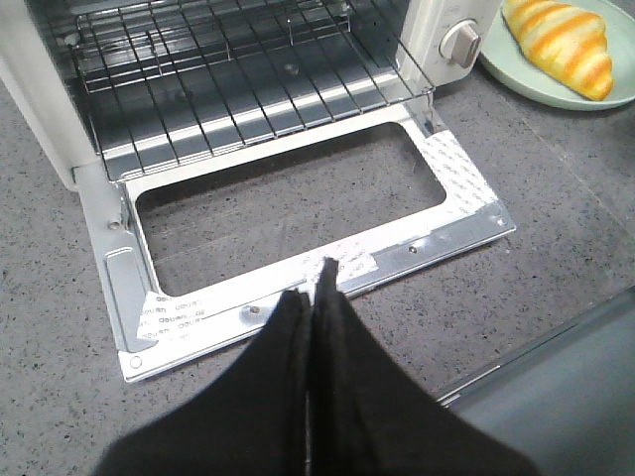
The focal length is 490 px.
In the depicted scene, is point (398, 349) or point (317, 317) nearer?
point (317, 317)

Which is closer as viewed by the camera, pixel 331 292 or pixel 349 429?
pixel 349 429

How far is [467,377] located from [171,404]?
0.646ft

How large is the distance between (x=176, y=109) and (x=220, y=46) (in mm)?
89

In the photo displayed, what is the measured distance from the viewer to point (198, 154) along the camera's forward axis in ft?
1.21

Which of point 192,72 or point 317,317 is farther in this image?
point 192,72

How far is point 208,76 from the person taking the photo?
1.364 ft

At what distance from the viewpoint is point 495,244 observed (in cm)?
39.2

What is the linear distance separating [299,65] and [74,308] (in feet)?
0.88

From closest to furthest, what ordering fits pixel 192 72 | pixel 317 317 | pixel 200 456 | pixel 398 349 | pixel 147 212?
pixel 200 456 → pixel 317 317 → pixel 398 349 → pixel 147 212 → pixel 192 72

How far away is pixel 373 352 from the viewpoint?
0.291 feet

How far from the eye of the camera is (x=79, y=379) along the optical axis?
0.32 metres

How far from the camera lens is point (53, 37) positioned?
309 mm

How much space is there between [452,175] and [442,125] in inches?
1.97

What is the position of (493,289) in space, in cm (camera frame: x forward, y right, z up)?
(37.1, 13.3, -5.5)

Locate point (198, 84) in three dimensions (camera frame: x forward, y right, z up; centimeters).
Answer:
(40.9, -10.0, 11.0)

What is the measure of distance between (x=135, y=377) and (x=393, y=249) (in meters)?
0.18

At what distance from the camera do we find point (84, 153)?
1.135 ft

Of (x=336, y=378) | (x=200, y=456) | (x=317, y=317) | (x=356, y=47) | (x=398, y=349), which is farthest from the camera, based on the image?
(x=356, y=47)

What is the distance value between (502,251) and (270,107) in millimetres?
220

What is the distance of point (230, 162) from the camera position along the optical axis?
37.2 centimetres

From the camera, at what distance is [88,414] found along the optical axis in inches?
11.99

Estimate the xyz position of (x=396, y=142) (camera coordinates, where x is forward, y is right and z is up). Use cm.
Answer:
(44.6, 7.1, 6.8)
